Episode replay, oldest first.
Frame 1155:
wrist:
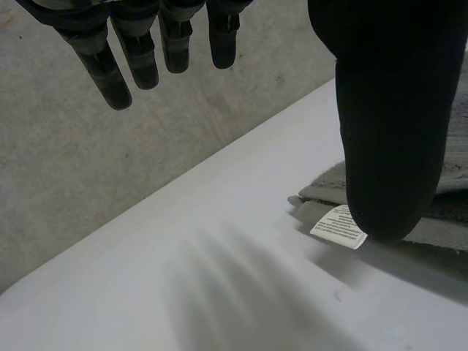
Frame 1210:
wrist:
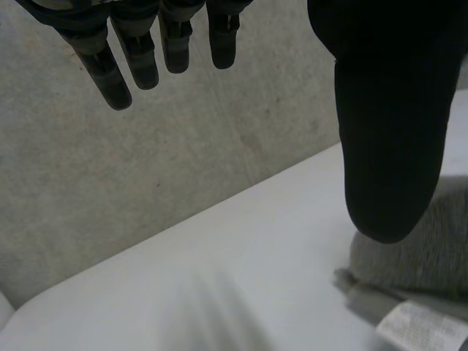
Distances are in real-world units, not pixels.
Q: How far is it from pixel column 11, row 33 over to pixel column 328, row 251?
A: roughly 65.4 cm
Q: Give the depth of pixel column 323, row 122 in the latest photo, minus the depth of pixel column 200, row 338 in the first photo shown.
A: 50.6 cm
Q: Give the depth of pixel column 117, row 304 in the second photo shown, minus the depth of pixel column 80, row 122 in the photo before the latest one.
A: -11.9 cm
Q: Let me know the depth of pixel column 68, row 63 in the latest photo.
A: roughly 54.8 cm
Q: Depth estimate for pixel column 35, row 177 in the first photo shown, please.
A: roughly 55.1 cm
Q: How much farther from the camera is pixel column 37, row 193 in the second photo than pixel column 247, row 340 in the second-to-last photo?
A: 33.6 cm
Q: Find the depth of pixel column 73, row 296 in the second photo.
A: roughly 52.2 cm
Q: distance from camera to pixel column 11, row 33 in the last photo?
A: roughly 51.3 cm
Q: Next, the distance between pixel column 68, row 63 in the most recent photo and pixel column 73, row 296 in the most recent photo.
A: roughly 44.0 cm
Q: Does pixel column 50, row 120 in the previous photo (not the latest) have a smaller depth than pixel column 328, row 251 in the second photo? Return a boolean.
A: false
